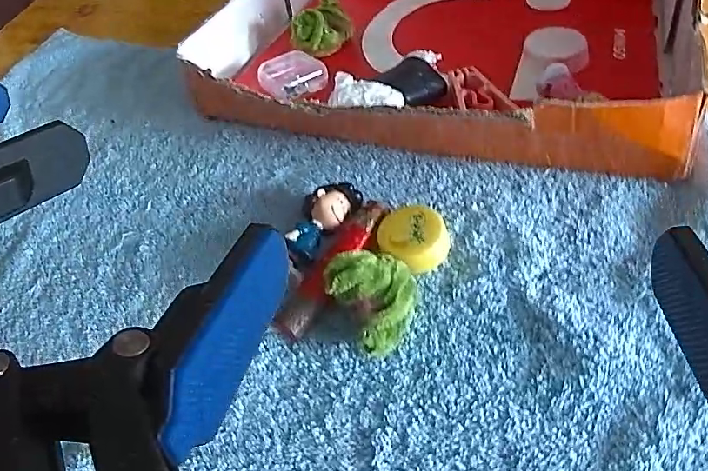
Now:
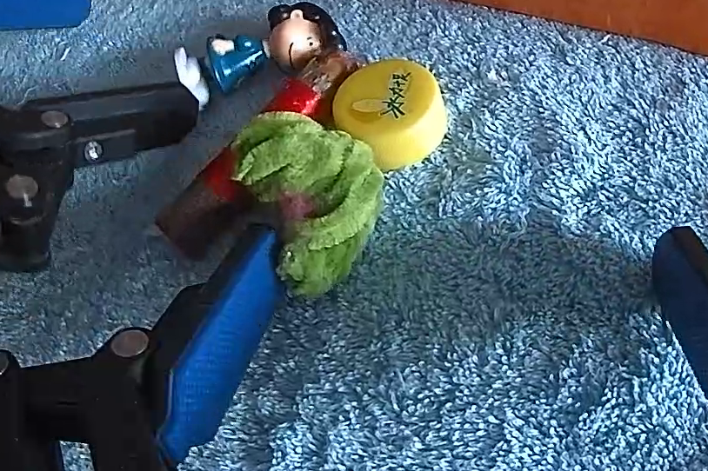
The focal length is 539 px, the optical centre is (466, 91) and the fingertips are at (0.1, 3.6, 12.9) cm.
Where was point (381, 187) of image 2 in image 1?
[415, 287]
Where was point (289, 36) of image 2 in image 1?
[329, 203]
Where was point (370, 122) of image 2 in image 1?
[403, 247]
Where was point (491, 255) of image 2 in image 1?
[488, 318]
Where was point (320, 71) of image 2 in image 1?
[365, 217]
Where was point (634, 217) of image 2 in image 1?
[571, 286]
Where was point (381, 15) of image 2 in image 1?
[393, 170]
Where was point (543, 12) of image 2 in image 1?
[503, 158]
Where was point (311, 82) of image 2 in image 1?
[364, 224]
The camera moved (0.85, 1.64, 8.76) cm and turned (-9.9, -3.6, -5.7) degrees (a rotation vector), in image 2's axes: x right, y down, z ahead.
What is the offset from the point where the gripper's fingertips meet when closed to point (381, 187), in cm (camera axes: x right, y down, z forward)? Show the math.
Same point in image 1: (415, 287)
Lens distortion: small
With the camera's turn undone = (415, 287) rotated by (9.9, 3.6, 5.7) degrees = (437, 182)
Shift in x = 437 − 381 = 56 px
Pixels from centre = 437 − 466 = -29 px
Depth = (focal length × move right − pixels from centre × move ahead) ÷ shift = (539 × 0.85 − (-29) × 8.76) ÷ 56 = (458.15 − (-254.04)) ÷ 56 = 712.19 ÷ 56 = 12.7 cm
Right of the camera = (x − centre x) × depth ÷ focal length = (381 − 466) × 12.7 ÷ 539 = -2.0 cm
Down from the camera = (y − centre y) × depth ÷ focal length = (187 − 91) × 12.7 ÷ 539 = 2.3 cm
From the fingertips = (right, down, depth) − fingertips = (-2.0, 2.3, 12.7) − (0.1, 3.6, 12.9) = (-2.1, -1.3, -0.2) cm
Between the fingers? maybe
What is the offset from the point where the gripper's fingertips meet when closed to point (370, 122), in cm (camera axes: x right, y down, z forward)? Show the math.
Same point in image 1: (403, 247)
Lens distortion: small
With the camera's turn undone = (403, 247) rotated by (9.9, 3.6, 5.7) degrees = (429, 144)
Shift in x = 429 − 370 = 59 px
Pixels from centre = 429 − 466 = -37 px
Depth = (focal length × move right − pixels from centre × move ahead) ÷ shift = (539 × 0.85 − (-37) × 8.76) ÷ 59 = (458.15 − (-324.12)) ÷ 59 = 782.27 ÷ 59 = 13.3 cm
Right of the camera = (x − centre x) × depth ÷ focal length = (370 − 466) × 13.3 ÷ 539 = -2.4 cm
Down from the camera = (y − centre y) × depth ÷ focal length = (122 − 91) × 13.3 ÷ 539 = 0.8 cm
From the fingertips = (right, down, depth) − fingertips = (-2.4, 0.8, 13.3) − (0.1, 3.6, 12.9) = (-2.5, -2.8, 0.4) cm
Between the fingers? no
